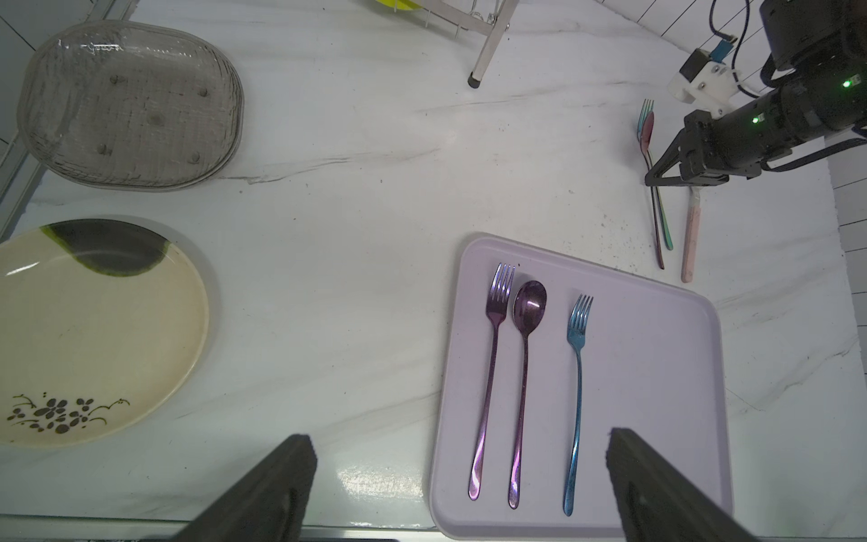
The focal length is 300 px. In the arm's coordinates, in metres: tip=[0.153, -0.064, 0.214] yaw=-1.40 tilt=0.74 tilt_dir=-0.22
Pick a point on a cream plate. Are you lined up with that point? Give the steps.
Cream plate: pixel (94, 329)
Going straight down, the gripper lands at: (371, 374)
Offset right in the image ~ -0.205 m
Offset up in the image ~ 0.038 m
Image right, in the arm's axes = (cos(yaw), sin(yaw)) = (cos(-1.40), sin(-1.40)) = (0.170, -0.985)
Image up, in the arm's axes = (-sin(yaw), cos(yaw)) = (0.985, 0.170)
Move = offset right * image right + offset up * image up = -0.205 * (0.170, -0.985) + 0.038 * (0.985, 0.170) = (0.003, 0.208) m
New position = tip + move = (0.153, -0.064) + (0.003, 0.208) = (0.156, 0.144) m
Distance to move = sqrt(0.003**2 + 0.208**2) = 0.208 m
Lined up (within 0.02 m)? 0.208 >= 0.02, so no
